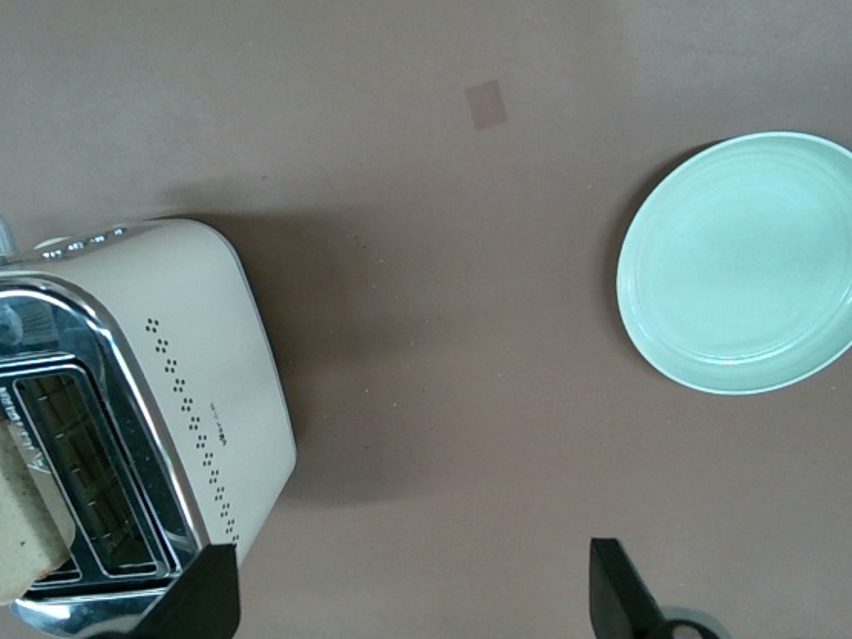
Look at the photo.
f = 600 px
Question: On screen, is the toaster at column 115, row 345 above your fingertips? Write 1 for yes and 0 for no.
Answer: 1

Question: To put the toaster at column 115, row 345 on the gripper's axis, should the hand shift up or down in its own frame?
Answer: up

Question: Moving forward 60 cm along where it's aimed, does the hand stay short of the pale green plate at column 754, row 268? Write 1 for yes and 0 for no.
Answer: 0

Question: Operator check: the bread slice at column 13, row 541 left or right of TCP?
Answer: left

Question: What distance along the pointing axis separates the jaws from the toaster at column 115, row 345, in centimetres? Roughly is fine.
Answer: roughly 15 cm

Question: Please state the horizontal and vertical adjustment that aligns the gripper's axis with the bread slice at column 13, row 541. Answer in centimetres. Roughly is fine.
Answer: 25 cm to the left / 8 cm down

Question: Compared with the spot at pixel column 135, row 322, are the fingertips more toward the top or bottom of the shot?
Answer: bottom

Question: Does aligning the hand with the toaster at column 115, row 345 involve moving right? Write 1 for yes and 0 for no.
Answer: 0

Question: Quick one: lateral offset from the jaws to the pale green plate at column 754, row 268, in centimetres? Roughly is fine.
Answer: 24 cm to the right

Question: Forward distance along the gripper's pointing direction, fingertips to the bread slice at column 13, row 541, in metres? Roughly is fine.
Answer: roughly 0.17 m

